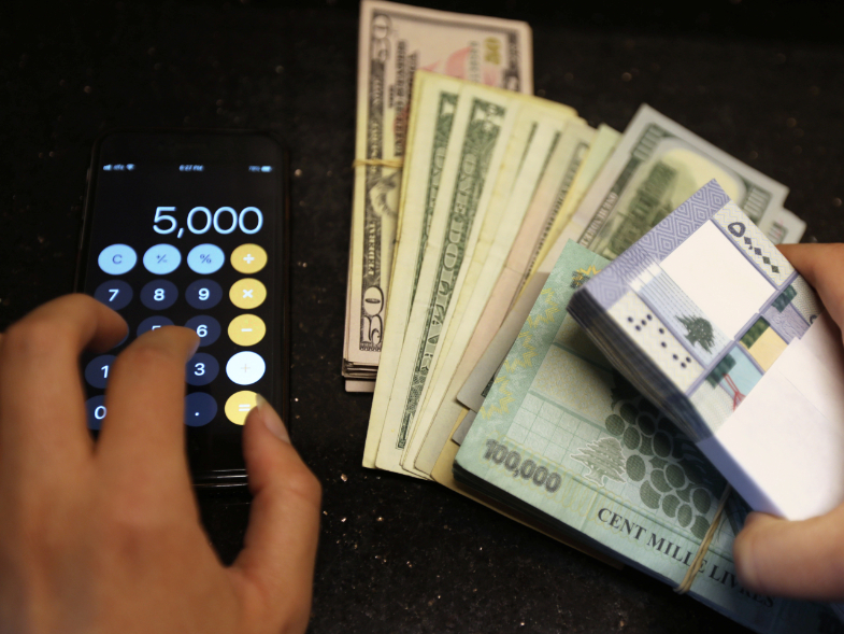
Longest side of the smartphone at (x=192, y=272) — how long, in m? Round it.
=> It's about 0.14 meters long.
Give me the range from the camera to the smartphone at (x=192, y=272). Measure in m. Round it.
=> Close to 0.26 meters.
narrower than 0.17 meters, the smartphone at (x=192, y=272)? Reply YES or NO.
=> YES
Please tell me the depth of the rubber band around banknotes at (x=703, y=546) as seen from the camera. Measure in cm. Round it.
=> 23 centimeters from the camera.
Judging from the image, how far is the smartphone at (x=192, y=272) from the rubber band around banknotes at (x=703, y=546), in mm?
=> Looks like 209 millimeters.
